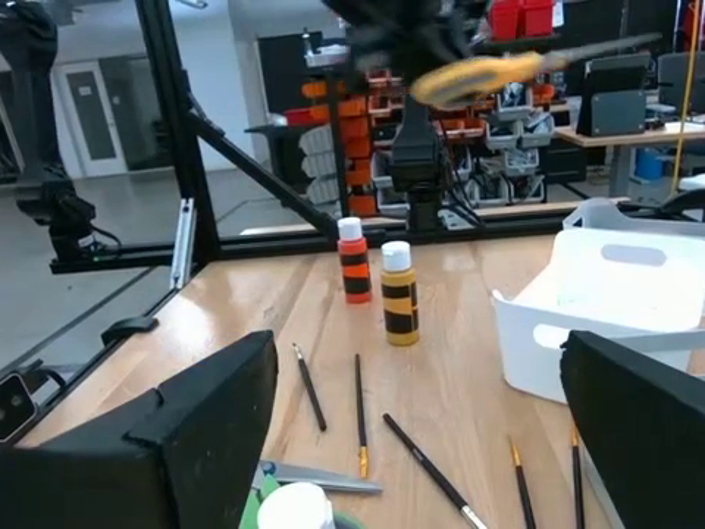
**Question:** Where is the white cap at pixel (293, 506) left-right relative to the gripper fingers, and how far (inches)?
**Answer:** 1.7 inches to the left or so.

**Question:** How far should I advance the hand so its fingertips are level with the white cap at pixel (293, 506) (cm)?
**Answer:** That'd be 4.8 centimetres.

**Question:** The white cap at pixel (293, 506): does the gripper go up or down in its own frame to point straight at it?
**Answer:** The gripper should go down.

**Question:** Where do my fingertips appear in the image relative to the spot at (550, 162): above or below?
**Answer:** The fingertips appear below the spot at (550, 162) in the image.

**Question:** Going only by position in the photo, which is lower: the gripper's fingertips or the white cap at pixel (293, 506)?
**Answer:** In the photo, the white cap at pixel (293, 506) appears lower than the gripper's fingertips.

